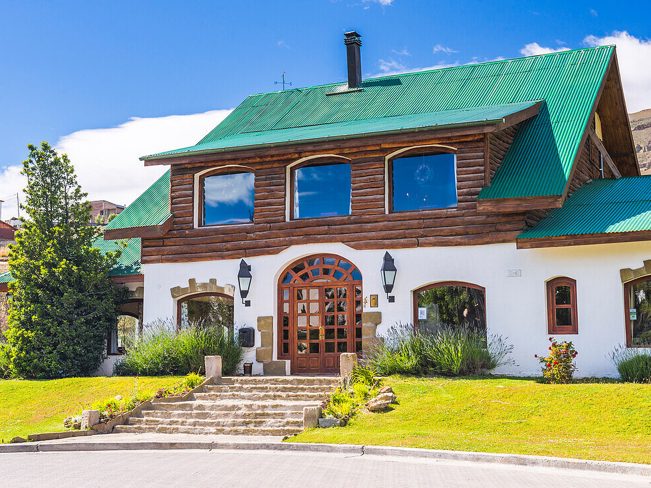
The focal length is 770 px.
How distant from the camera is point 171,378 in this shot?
1778 cm

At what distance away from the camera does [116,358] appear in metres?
21.0

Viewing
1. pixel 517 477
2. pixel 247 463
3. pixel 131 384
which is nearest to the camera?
pixel 517 477

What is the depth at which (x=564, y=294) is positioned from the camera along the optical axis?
16.7 metres

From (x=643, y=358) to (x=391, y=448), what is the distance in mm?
6565

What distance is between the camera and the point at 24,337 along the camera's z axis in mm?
20044

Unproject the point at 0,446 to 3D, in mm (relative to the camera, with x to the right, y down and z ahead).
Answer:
(-5548, 3462, 13119)

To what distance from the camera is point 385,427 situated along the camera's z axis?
42.3 feet

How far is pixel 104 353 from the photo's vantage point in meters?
21.3

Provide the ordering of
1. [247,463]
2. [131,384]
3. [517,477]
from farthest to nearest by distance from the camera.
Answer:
[131,384], [247,463], [517,477]

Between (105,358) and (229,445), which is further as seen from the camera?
(105,358)

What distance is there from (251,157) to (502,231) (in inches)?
260

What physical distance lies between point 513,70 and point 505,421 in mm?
12659

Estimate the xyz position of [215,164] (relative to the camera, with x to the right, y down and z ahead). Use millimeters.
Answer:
(-2858, -2070, 20059)

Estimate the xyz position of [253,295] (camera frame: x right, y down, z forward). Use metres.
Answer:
(-1.79, 1.28, 19.18)

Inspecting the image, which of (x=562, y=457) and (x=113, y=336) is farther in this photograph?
(x=113, y=336)

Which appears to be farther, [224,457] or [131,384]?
[131,384]

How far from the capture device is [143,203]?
22591 mm

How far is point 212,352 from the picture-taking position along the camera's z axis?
18452 mm

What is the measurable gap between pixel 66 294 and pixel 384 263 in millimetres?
8404

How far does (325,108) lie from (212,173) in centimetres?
452

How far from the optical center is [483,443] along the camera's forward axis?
11.1 m

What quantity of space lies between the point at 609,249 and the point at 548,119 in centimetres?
474
